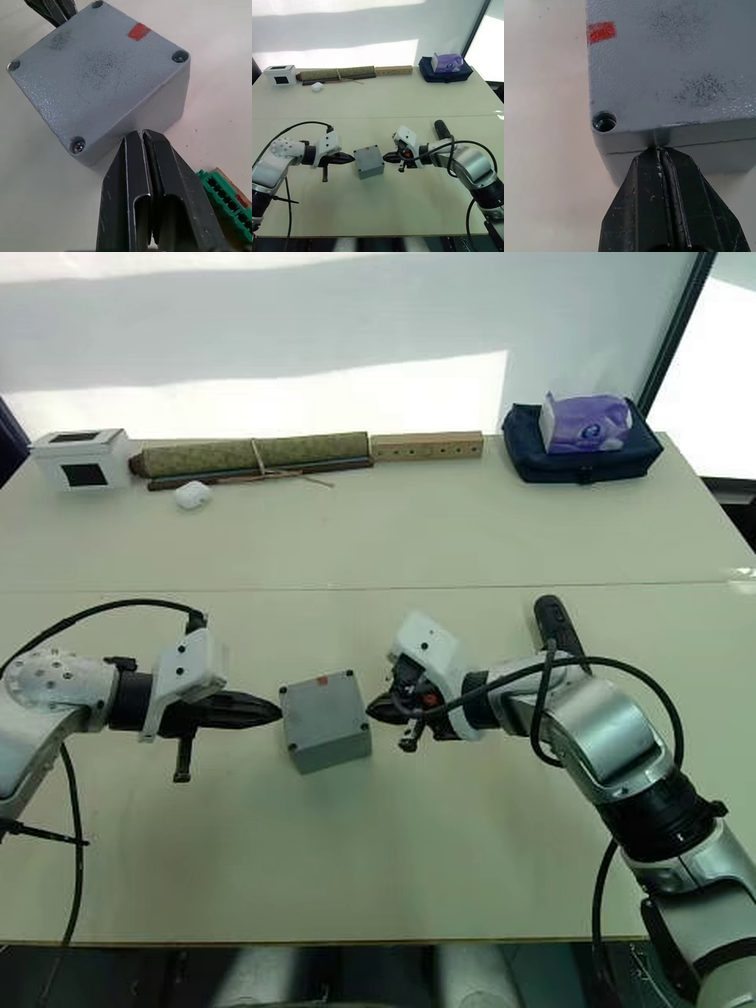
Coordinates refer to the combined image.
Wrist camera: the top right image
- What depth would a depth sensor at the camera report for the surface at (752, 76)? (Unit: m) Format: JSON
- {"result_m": 0.088}
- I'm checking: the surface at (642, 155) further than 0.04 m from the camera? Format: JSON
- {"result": true}
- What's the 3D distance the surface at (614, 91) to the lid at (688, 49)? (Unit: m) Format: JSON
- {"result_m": 0.028}
